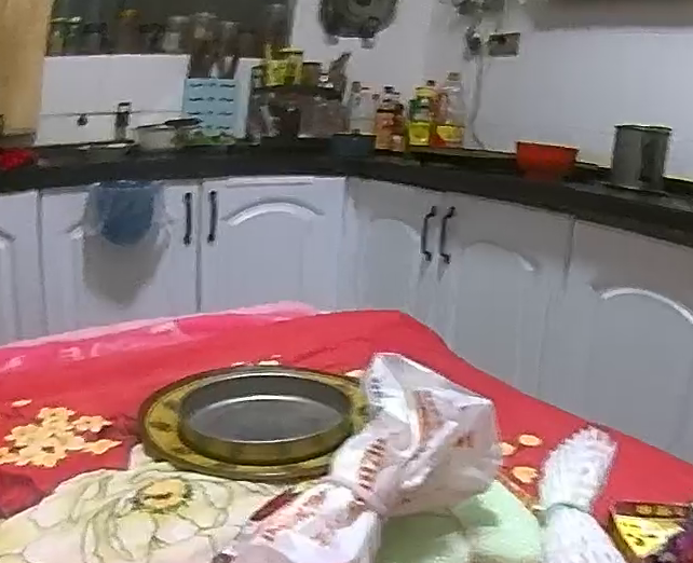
**Question:** Quick one: point (559, 174) nearer the lens than point (295, 255)?
**Answer:** Yes

**Question:** nearer the camera? point (598, 302) or point (581, 462)
**Answer:** Point (581, 462)

**Question:** More than 0.62 m between the camera and point (51, 527)?
**Answer:** No

